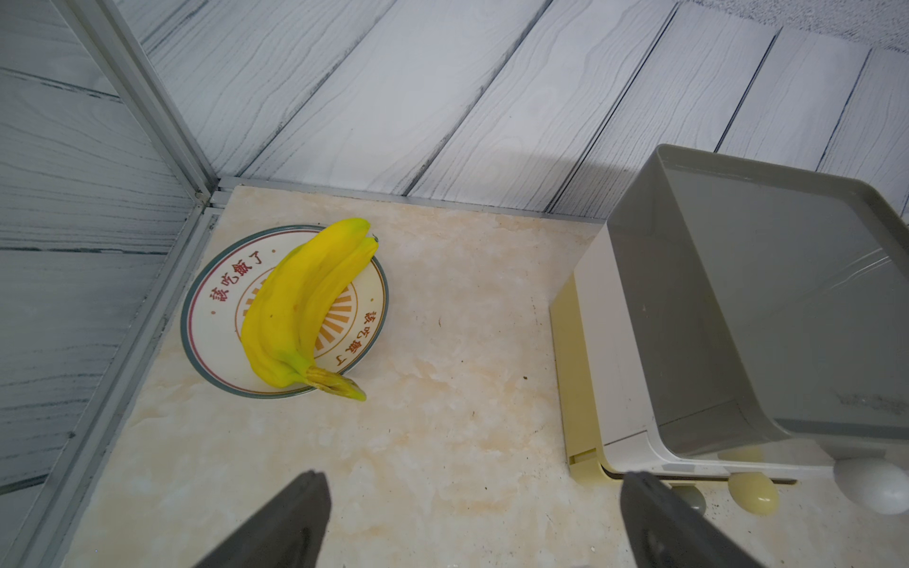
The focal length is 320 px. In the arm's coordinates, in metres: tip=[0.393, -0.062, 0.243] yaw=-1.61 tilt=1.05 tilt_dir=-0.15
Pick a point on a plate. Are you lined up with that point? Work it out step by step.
Plate: pixel (225, 288)
Spot straight below the gripper: (421, 506)
Offset right in the image ≈ -0.225 m
Offset up in the image ≈ 0.187 m
Image right, in the arm's axes = (cos(yaw), sin(yaw)) = (cos(-1.61), sin(-1.61)) = (-0.039, -0.999)
Image up, in the arm's axes = (-sin(yaw), cos(yaw)) = (0.999, -0.039)
Move = offset right * image right + offset up * image up = -0.225 * (-0.039, -0.999) + 0.187 * (0.999, -0.039) = (0.196, 0.217) m
Goal = tip + move = (0.393, -0.062) + (0.196, 0.217) = (0.589, 0.155) m
Length of the move = sqrt(0.196^2 + 0.217^2) = 0.292 m
Lined up (within 0.02 m)? 0.292 >= 0.02, so no
